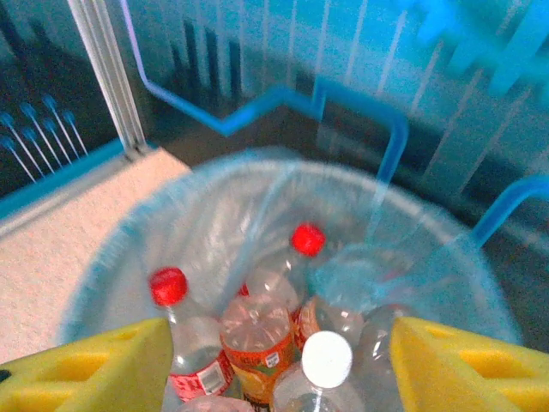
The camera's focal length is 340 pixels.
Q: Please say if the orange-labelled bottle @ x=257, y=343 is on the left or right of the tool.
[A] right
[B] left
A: B
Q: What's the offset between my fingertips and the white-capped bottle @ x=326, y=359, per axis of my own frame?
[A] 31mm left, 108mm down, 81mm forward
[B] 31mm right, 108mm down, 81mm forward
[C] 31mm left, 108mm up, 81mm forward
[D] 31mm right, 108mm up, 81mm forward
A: B
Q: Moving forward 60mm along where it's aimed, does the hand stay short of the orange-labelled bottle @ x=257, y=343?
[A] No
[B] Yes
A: B
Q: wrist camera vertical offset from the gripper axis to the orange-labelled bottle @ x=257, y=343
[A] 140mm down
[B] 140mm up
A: A
